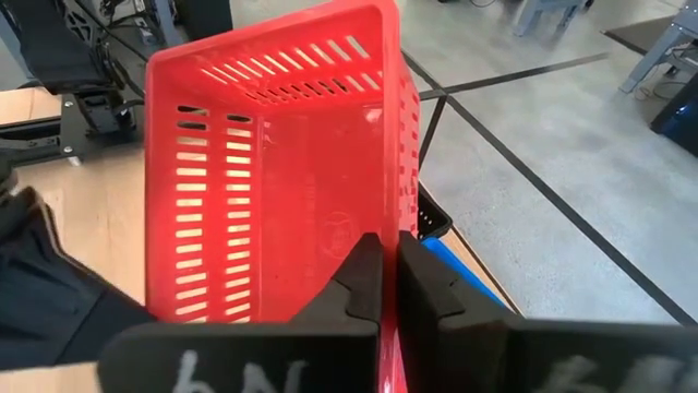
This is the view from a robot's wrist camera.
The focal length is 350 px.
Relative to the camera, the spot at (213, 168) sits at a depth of 7.3 inches.
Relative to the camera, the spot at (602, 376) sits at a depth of 1.3 inches.
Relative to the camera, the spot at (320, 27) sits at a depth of 4.9 inches.
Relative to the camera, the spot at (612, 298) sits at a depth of 50.1 inches.
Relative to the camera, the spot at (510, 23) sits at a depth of 111.6 inches.
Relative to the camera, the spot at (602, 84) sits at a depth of 91.4 inches.
